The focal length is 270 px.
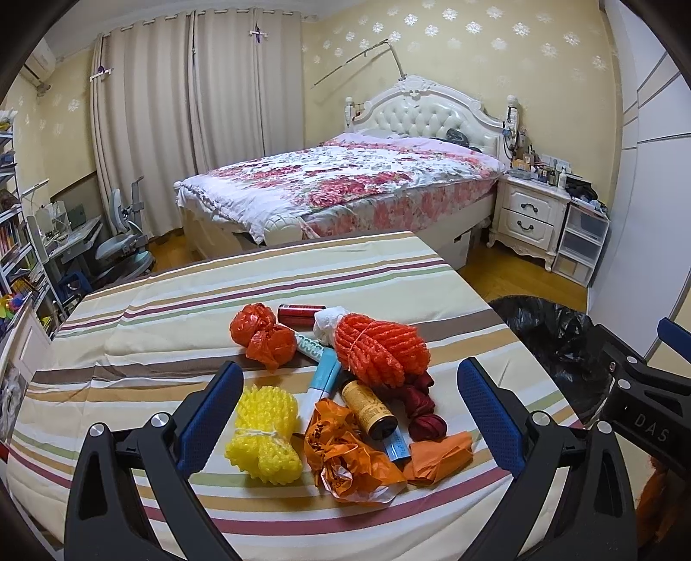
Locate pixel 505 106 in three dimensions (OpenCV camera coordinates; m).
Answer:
(1.258, -1.473, 1.461)

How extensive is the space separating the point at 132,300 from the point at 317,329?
37.2cm

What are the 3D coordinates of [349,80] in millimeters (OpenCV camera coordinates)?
(5, -2430, 2369)

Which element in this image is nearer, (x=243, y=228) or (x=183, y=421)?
(x=183, y=421)

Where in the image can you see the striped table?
(173, 302)

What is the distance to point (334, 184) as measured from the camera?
819 millimetres

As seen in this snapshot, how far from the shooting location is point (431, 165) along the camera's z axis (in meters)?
1.205

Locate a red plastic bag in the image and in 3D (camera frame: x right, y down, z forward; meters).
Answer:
(261, 330), at (-0.086, 0.040, 0.250)

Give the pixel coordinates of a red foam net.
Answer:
(380, 350)

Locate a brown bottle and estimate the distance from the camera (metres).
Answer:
(367, 408), 0.179 metres

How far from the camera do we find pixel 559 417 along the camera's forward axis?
0.167m

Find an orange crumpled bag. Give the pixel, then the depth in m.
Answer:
[346, 453], 0.135 m

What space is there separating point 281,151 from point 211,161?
0.895 m

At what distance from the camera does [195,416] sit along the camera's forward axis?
69mm

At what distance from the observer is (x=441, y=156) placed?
1.443 m

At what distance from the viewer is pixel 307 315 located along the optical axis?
0.288 meters

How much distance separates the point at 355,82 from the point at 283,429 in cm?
328.9

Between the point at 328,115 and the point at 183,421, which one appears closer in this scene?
the point at 183,421

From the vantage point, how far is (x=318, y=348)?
0.258 m

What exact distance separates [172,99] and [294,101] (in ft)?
4.865

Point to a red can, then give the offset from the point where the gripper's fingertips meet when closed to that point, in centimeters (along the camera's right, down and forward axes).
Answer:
(300,312), offset (-5.3, -1.0, 15.8)

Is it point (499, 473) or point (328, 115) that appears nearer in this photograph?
point (499, 473)

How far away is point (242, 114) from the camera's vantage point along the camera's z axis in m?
2.258
